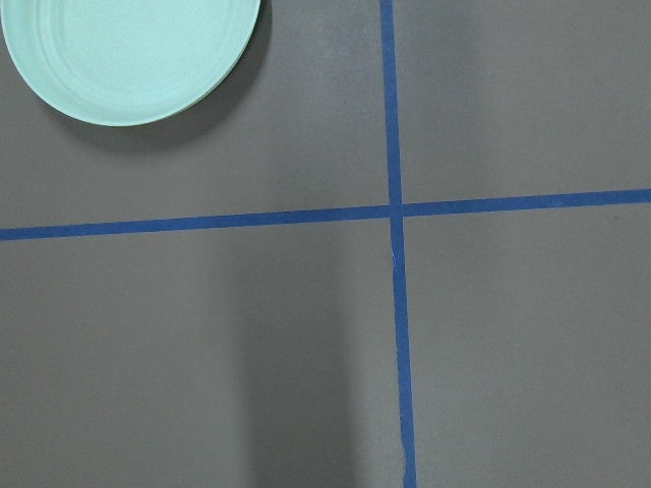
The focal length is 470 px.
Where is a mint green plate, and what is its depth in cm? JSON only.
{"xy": [109, 61], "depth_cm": 41.8}
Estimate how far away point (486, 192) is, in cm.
37.6
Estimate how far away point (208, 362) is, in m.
0.398
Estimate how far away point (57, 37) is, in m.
0.420
